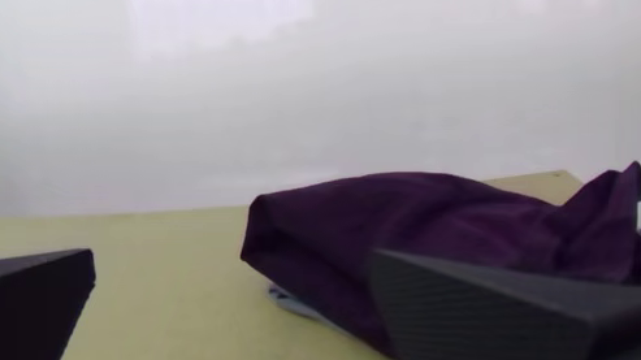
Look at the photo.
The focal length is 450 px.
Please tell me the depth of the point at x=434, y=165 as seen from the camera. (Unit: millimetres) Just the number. 671
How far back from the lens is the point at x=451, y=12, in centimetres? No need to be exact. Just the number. 60
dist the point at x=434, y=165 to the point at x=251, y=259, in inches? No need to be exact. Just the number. 16
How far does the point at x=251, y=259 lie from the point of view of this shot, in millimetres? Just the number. 362
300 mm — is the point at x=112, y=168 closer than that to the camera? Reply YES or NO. NO
